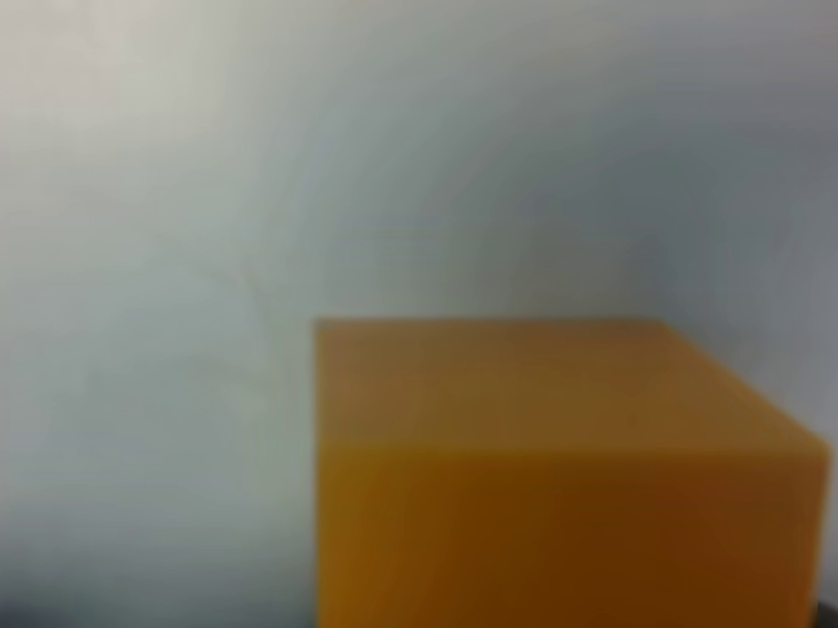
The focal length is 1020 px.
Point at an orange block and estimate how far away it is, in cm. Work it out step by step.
Pixel: (554, 556)
Edges: (318, 564), (815, 564)
Apparent size = 815 - 318 = 497 px
Actual size ~ 4.3 cm
Depth = focal length * actual size / apparent size = 1020 * 4.3 / 497 = 8.8 cm
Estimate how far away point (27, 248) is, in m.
0.111
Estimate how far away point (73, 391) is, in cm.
11.6
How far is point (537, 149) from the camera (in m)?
0.113
